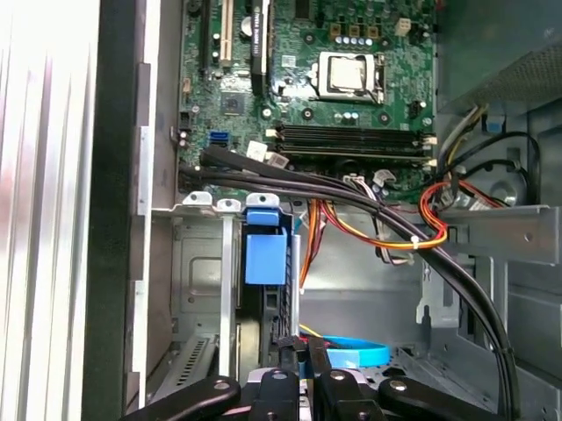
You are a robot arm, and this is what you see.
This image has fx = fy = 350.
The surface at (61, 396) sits 32.4 cm from the camera.
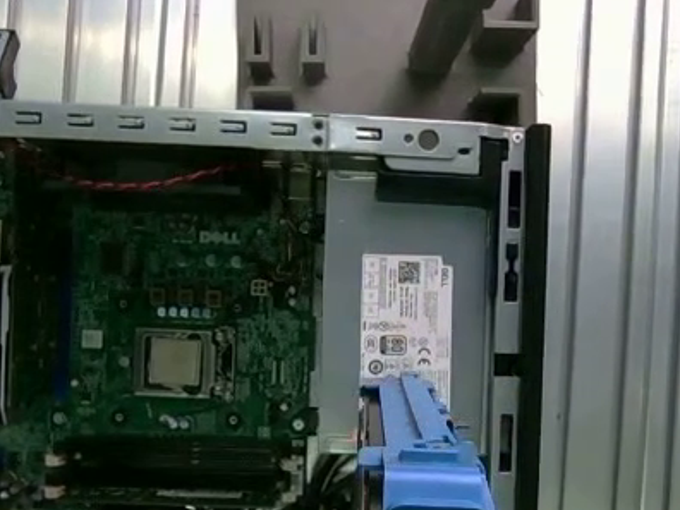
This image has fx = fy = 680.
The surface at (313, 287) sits 45.6 cm from the camera.
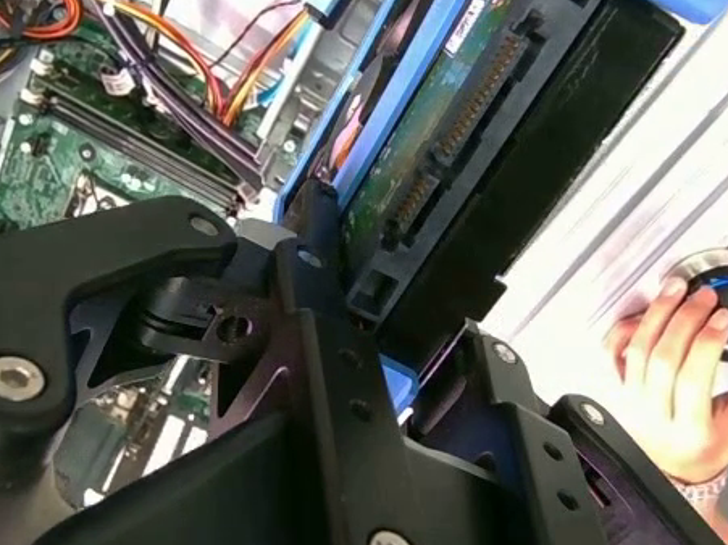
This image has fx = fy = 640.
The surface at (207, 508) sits 6.6 cm from the camera.
